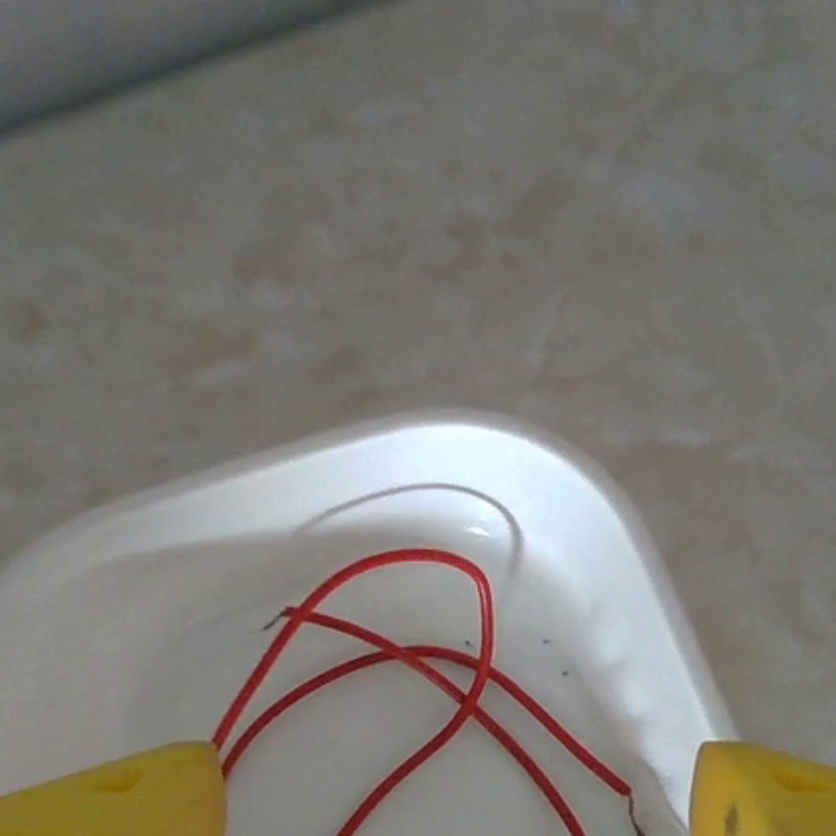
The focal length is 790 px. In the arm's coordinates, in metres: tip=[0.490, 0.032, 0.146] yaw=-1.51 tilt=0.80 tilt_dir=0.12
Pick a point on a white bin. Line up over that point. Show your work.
White bin: pixel (614, 526)
Where the gripper would land: (486, 773)
Error right in the image ≈ 0.031 m
Error up in the image ≈ 0.052 m
Image right, in the arm's axes = (cos(yaw), sin(yaw)) = (cos(-1.51), sin(-1.51)) = (0.061, -0.998)
Image up, in the arm's axes = (-sin(yaw), cos(yaw)) = (0.998, 0.061)
Move = error right × image right + error up × image up = 0.031 × (0.061, -0.998) + 0.052 × (0.998, 0.061) = (0.054, -0.028) m
Target = tip + move = (0.490, 0.032) + (0.054, -0.028) = (0.544, 0.004) m
Distance to move = √(0.054² + (-0.028)²) = 0.061 m
Lined up to begin with (within 0.02 m)? 0.061 ≥ 0.02, so no
